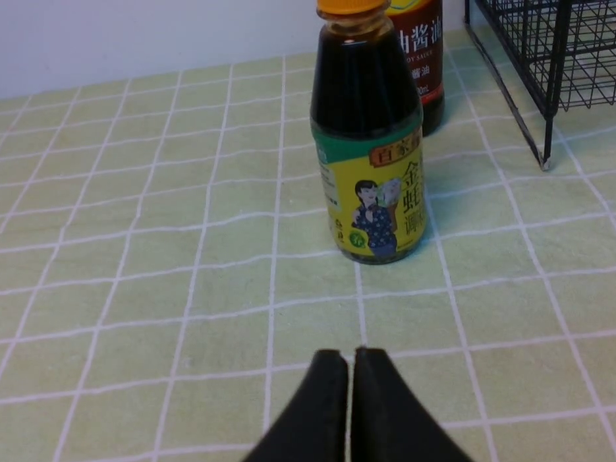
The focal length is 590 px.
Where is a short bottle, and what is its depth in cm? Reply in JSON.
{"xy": [364, 99], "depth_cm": 27.6}
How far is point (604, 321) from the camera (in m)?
0.30
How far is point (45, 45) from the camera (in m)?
0.54
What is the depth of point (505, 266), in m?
0.33
